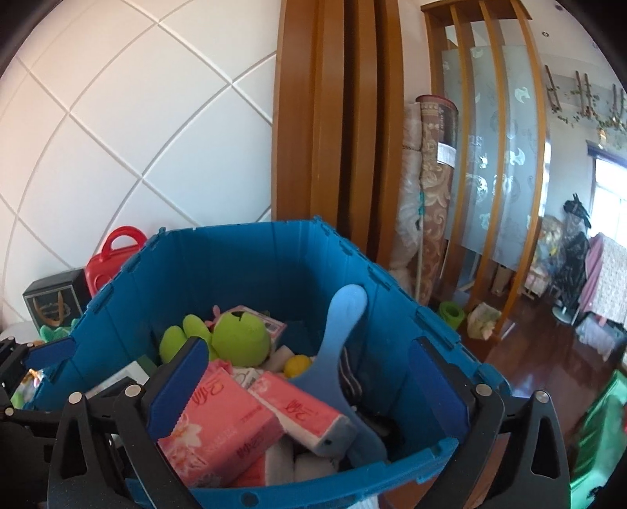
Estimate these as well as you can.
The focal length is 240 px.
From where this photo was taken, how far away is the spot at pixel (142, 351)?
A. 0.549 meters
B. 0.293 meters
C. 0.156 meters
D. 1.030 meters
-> B. 0.293 meters
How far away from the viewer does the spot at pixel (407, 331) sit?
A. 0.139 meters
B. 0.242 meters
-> B. 0.242 meters
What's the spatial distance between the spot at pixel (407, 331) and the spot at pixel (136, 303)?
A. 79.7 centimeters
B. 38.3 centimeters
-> B. 38.3 centimeters
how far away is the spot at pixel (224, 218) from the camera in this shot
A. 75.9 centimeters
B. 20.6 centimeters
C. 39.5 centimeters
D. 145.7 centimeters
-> A. 75.9 centimeters
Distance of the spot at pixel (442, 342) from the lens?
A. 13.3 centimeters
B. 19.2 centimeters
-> B. 19.2 centimeters
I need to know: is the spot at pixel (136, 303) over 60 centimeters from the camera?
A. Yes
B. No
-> B. No
